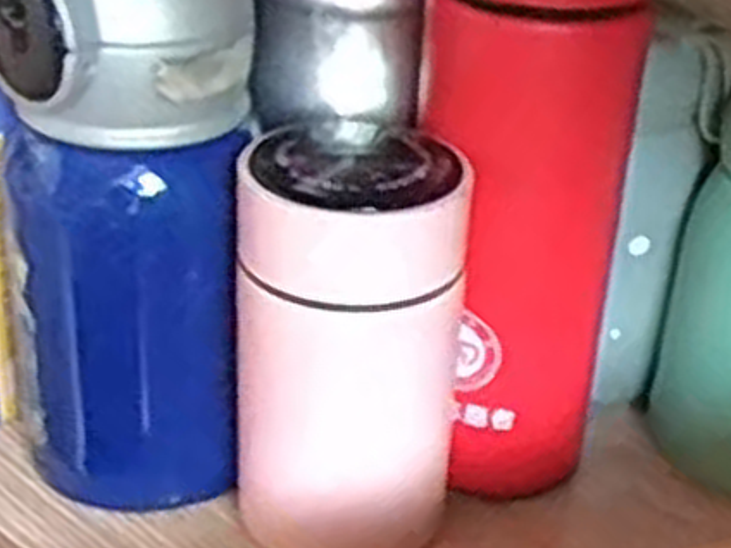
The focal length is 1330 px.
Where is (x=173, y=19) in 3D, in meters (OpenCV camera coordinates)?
(-0.051, -0.067, 0.359)

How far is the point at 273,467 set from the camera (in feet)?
1.28

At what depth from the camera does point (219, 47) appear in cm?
36.6

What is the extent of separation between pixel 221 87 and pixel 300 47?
4.7cm

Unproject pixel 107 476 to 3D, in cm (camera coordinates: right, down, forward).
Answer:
(-8.1, 6.4, 42.2)

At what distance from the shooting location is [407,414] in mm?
373

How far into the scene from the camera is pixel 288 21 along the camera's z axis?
1.326ft

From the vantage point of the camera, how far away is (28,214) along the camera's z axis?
1.269 feet

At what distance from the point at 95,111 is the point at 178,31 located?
0.100 ft

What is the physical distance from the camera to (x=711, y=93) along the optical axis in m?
0.44

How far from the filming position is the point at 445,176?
0.36m

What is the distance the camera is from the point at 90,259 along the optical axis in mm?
393

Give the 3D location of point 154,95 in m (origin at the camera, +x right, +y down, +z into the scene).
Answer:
(-0.056, -0.047, 0.361)

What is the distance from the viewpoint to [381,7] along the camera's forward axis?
40.4 cm
